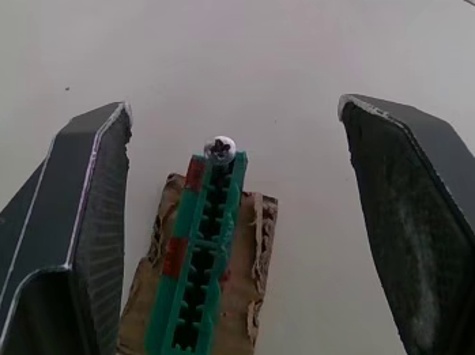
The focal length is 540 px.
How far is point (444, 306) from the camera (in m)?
0.064
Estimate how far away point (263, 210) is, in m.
0.123
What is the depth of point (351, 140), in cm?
10.8
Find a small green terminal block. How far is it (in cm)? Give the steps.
Location: (183, 321)
Edges: (163, 265), (226, 278)
Span in pixels = √((226 - 163)² + (278 - 265)²) = 64 px
Actual span ≈ 1.3 cm
Distance from the camera = focal length × actual span / span in pixels = 540 × 1.3 / 64 = 11.0 cm
